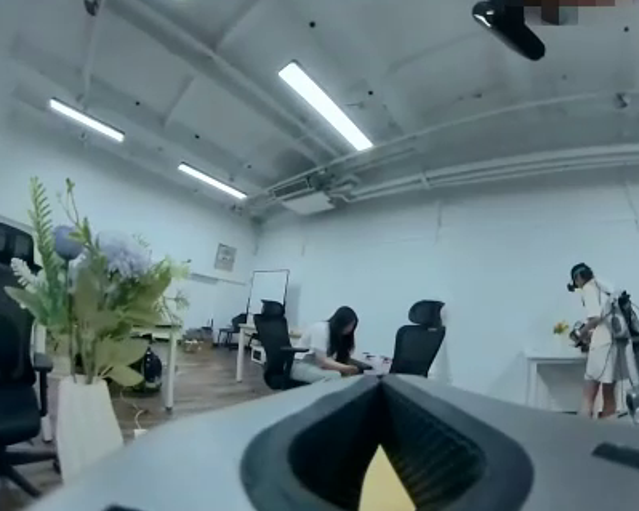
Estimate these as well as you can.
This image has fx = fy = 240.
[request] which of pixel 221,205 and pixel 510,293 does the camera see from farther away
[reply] Pixel 221,205
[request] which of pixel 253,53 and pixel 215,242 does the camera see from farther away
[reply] Pixel 215,242
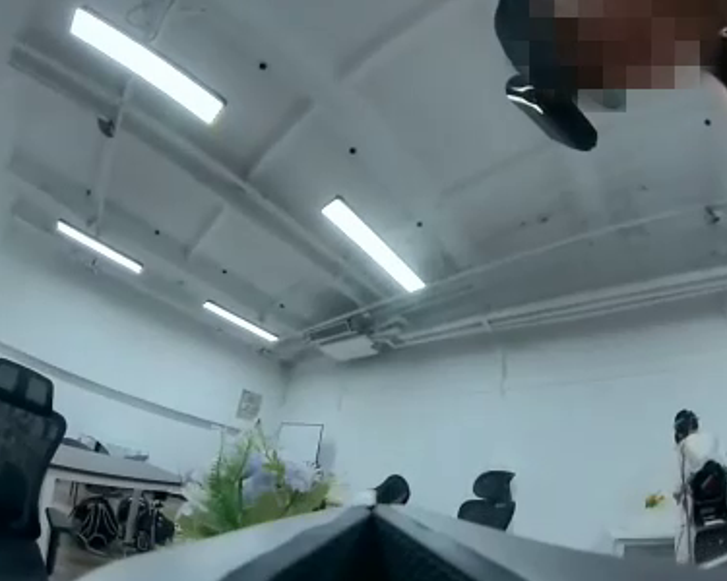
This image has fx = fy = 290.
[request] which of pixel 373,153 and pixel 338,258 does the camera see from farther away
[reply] Pixel 338,258
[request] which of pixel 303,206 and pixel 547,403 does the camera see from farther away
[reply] Pixel 303,206
